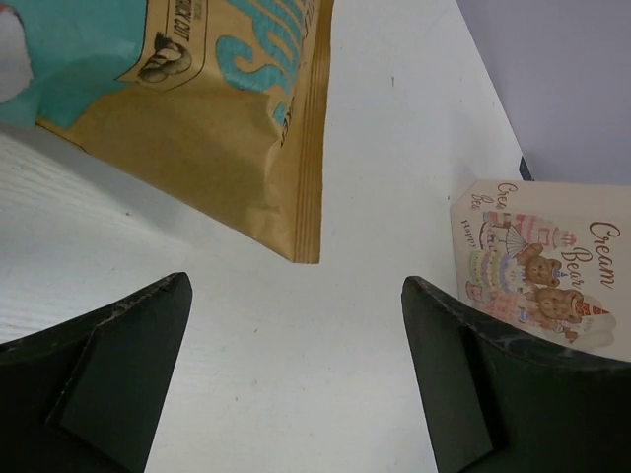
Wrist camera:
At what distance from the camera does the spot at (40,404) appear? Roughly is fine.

0.07 meters.

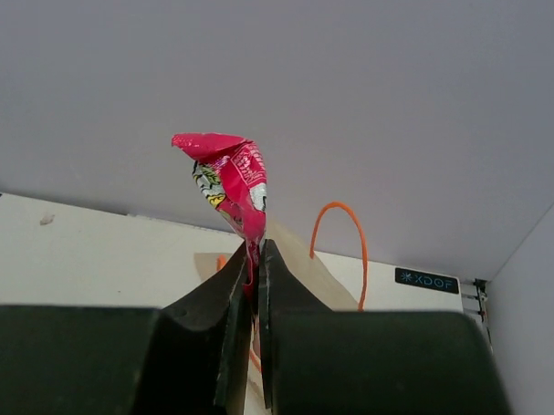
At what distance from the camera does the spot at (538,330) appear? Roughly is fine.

0.48 meters.

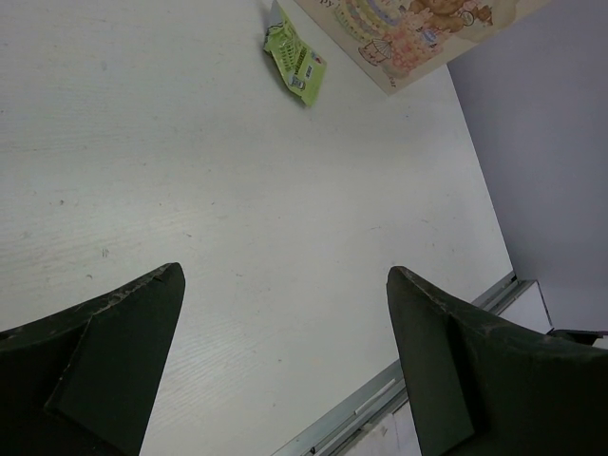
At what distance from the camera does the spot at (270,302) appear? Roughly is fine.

0.35 meters.

